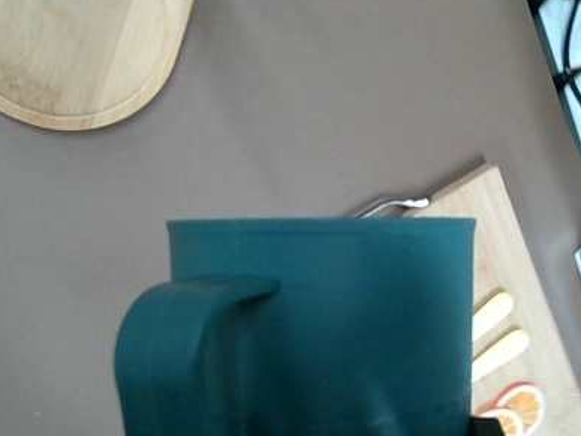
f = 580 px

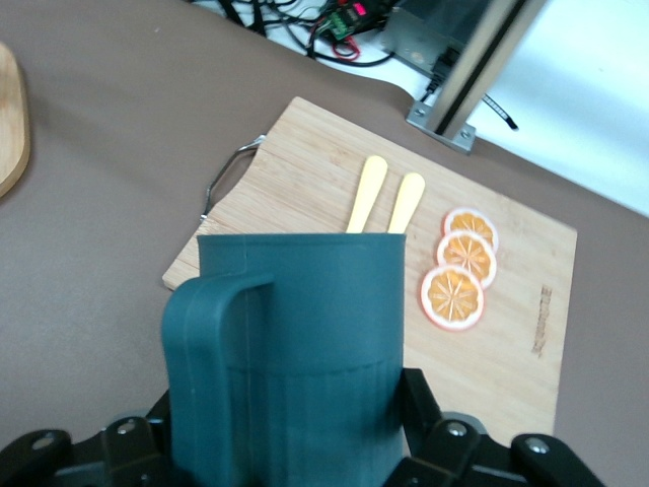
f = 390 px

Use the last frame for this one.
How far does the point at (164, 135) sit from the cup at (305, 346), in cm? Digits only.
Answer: 34.2
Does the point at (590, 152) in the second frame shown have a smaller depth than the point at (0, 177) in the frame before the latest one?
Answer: no
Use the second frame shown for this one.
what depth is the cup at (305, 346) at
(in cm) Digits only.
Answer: 10.9
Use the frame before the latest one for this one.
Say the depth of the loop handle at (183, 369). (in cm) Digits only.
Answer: 9.4
